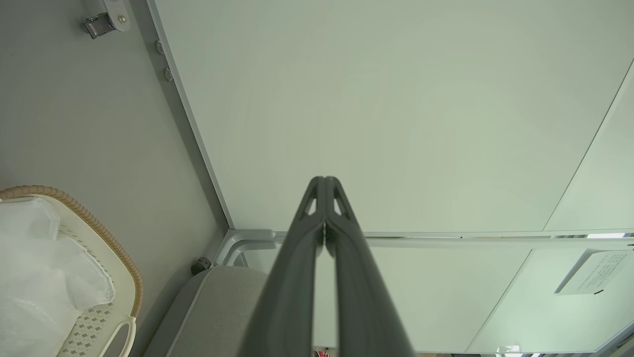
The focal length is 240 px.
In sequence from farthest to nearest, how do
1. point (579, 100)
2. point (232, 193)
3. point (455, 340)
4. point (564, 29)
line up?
point (455, 340) > point (232, 193) > point (579, 100) > point (564, 29)

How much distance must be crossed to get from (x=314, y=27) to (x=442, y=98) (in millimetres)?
354

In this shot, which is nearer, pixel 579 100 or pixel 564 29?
pixel 564 29

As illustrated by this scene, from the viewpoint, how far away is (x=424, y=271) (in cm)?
96.2

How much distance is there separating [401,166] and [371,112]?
197mm

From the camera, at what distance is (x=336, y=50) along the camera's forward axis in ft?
1.86

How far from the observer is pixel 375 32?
534 mm

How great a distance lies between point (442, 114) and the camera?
618mm

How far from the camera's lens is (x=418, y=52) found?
0.55 m

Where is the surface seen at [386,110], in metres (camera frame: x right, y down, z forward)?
(0.180, -0.156, 0.634)

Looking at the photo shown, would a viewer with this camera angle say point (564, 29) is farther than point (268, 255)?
No

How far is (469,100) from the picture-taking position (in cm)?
58.9

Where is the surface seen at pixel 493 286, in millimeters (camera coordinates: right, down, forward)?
(736, 490, 983)

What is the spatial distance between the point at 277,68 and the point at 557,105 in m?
0.70

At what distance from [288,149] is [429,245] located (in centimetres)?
62.0

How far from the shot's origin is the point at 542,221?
791mm

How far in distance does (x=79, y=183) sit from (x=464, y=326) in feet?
5.29

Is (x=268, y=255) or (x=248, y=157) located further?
(x=268, y=255)

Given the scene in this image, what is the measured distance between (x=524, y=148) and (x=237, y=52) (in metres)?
0.80

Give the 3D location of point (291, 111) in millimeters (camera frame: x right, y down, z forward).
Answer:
(-70, -161, 665)

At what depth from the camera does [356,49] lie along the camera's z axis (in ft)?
1.84

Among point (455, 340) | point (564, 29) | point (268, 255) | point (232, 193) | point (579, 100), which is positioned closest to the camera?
point (564, 29)

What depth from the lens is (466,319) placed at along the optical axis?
114.0 centimetres
